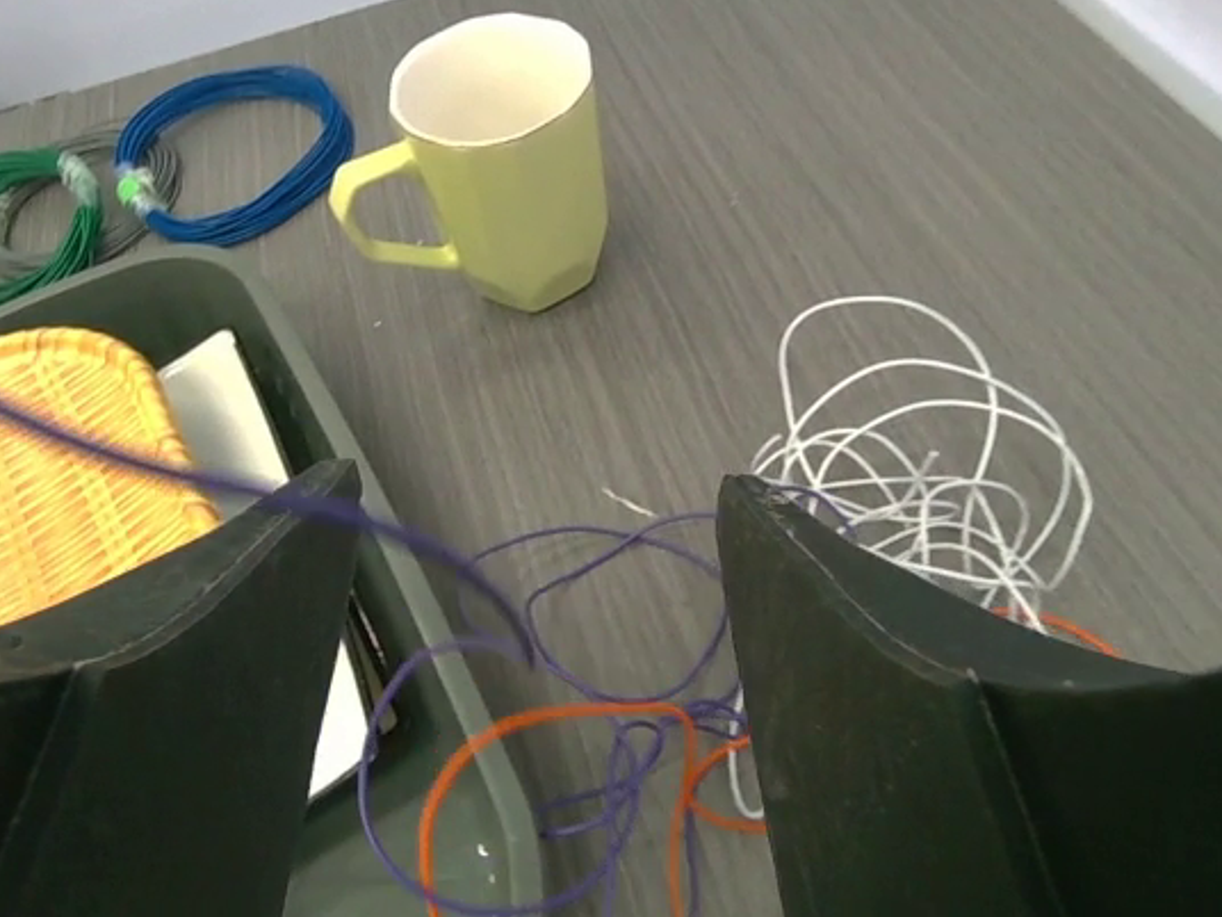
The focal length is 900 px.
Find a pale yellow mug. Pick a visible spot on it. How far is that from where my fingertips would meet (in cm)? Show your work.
Where the fingertips would meet: at (533, 494), depth ≈ 14.9 cm
Pale yellow mug: at (493, 108), depth ≈ 39.4 cm
Forward = object depth − fingertip depth = 39.4 − 14.9 = 24.5 cm
Right of the fingertips ≈ -2.2 cm
Down from the fingertips ≈ -14.1 cm
Total distance = √(forward² + right² + down²) = √(24.5² + (-2.2)² + (-14.1)²) = 28.4 cm
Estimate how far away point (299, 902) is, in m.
0.287
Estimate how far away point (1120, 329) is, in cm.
37.0
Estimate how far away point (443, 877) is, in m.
0.285
